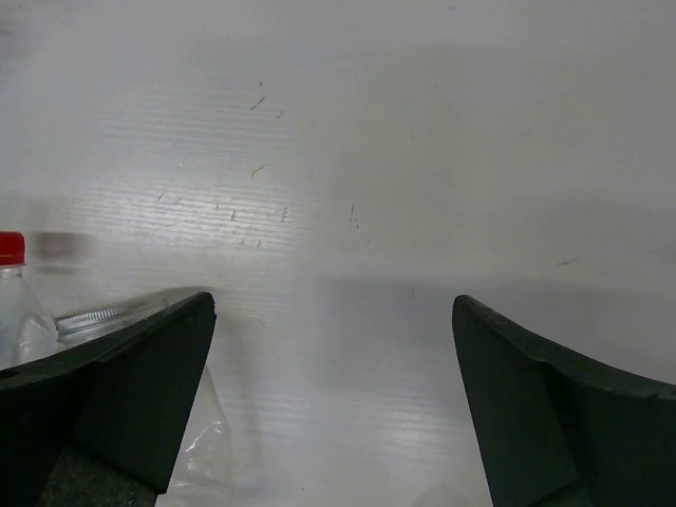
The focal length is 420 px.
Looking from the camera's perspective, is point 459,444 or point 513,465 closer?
point 513,465

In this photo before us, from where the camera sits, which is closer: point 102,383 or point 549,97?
point 102,383

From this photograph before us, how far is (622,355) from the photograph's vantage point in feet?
0.751

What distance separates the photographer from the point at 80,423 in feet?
0.252

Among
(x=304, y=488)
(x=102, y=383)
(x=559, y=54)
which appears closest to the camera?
(x=102, y=383)

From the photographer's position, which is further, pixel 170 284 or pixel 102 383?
pixel 170 284

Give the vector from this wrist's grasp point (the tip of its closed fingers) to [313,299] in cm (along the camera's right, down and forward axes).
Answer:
(-1.4, 0.9, 9.3)

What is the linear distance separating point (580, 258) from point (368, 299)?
120 millimetres

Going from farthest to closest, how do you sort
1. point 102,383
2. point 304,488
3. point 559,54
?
point 304,488, point 559,54, point 102,383

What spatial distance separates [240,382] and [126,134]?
0.538ft

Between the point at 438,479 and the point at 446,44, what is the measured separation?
0.248 meters

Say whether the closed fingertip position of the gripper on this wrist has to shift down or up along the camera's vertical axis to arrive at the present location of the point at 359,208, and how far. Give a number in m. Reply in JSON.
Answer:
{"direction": "up", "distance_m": 0.043}

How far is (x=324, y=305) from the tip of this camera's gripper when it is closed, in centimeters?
9.3

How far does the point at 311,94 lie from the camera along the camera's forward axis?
0.776 feet

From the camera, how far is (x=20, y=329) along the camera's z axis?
0.849ft

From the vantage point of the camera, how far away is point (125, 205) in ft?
0.817

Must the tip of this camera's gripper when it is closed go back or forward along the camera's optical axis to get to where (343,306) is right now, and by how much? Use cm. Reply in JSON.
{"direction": "forward", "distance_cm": 9.1}

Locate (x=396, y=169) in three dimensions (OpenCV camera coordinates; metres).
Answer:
(0.028, -0.046, 0.234)

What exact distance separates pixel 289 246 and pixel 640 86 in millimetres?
212

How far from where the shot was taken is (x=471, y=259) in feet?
0.765

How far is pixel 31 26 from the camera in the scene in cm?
24.9

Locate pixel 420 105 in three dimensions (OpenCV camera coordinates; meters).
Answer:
(0.041, -0.081, 0.232)

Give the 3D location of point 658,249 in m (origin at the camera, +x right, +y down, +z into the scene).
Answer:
(0.171, 0.000, 0.225)

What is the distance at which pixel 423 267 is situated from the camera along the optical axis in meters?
0.236

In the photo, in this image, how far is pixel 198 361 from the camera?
0.136 meters

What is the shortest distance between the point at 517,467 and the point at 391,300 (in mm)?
148

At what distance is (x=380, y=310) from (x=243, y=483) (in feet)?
0.447
